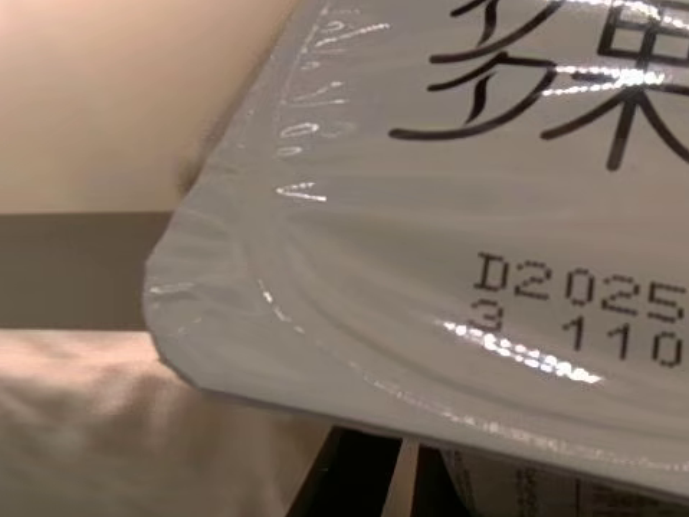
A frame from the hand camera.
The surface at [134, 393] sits 35.4 inches from the camera.
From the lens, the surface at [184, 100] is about 23.5 inches away.
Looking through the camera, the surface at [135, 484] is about 36.6 inches away.
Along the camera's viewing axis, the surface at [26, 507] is 39.7 inches out.
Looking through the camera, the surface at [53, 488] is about 38.6 inches away.
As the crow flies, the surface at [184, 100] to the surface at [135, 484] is 18.2 inches.
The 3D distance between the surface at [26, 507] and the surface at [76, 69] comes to 20.6 inches.
